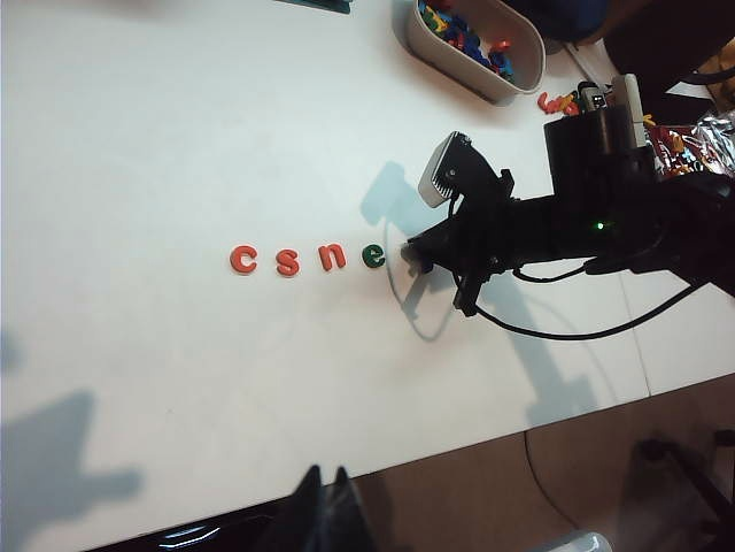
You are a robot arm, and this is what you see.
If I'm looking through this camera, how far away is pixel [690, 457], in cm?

about 182.1 cm

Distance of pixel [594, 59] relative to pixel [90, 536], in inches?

about 33.5 in

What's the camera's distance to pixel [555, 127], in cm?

about 40.3 cm

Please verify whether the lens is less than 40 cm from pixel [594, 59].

no

